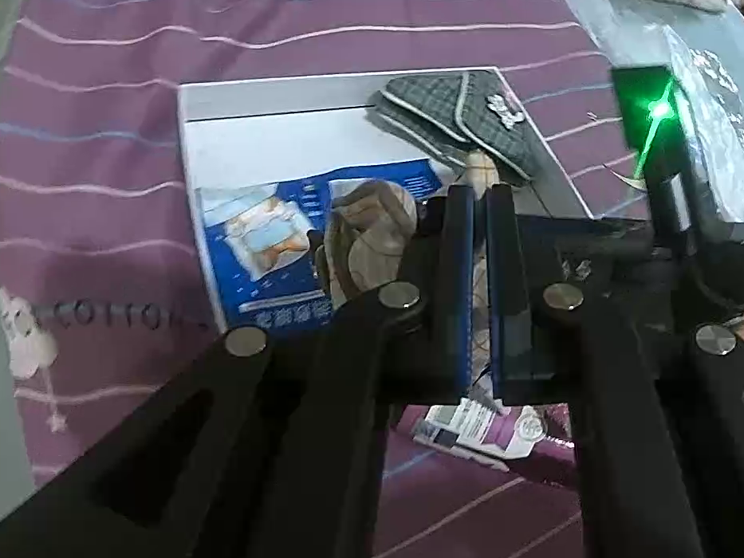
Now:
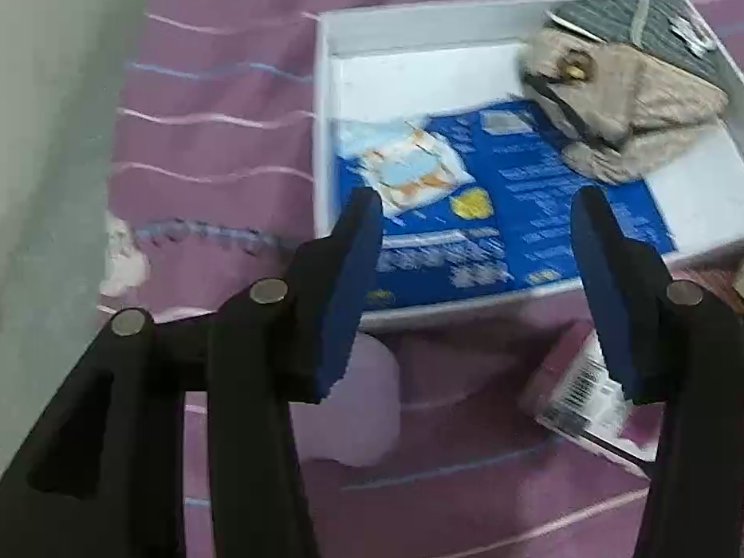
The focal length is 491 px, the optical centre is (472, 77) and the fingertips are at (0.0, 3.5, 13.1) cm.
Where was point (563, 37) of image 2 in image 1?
[394, 111]
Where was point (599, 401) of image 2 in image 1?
[463, 417]
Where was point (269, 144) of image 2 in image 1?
[139, 214]
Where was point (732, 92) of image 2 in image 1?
[538, 157]
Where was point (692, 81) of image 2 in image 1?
[504, 150]
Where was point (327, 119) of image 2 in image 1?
[194, 189]
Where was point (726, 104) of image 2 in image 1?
[532, 168]
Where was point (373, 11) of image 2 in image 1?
[226, 81]
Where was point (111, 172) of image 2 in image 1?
out of view
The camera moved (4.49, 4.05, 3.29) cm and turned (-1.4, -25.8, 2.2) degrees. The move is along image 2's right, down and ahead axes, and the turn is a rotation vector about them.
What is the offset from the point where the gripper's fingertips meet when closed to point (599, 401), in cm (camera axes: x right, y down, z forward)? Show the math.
Same point in image 1: (463, 417)
Lens distortion: too large to triangulate
Depth by eye ≈ 16.0 cm
Right of the camera ≈ 5.1 cm
Down from the camera ≈ 12.9 cm
Offset = (right, down, depth) - fingertips = (5.1, 12.9, 16.0) - (0.0, 3.5, 13.1) = (5.1, 9.4, 2.9) cm
Is that point where the fingertips would close? no
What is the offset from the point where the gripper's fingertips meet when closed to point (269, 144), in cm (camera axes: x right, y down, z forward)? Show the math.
Same point in image 1: (139, 214)
Lens distortion: too large to triangulate
Depth by eye ≈ 25.5 cm
Right of the camera ≈ -11.3 cm
Down from the camera ≈ 3.7 cm
Offset = (right, down, depth) - fingertips = (-11.3, 3.7, 25.5) - (0.0, 3.5, 13.1) = (-11.3, 0.2, 12.4) cm
Is that point where the fingertips would close? no
